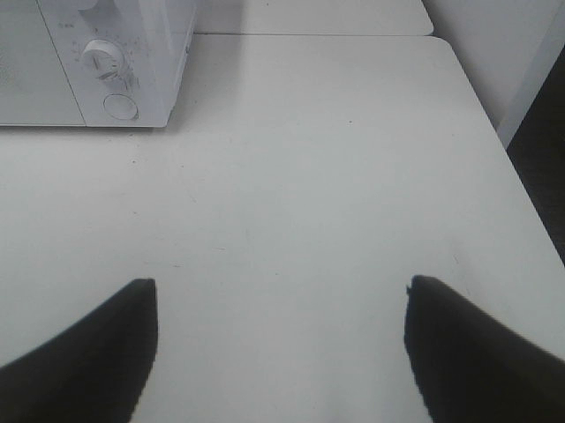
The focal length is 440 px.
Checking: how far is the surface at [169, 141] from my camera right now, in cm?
I'd estimate 52.2 cm.
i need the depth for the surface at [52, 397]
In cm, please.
6.7 cm, roughly.
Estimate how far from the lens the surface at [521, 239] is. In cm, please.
I'd estimate 43.6 cm.
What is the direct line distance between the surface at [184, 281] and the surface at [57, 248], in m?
approx 0.129 m
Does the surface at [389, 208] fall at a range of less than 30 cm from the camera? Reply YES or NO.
NO
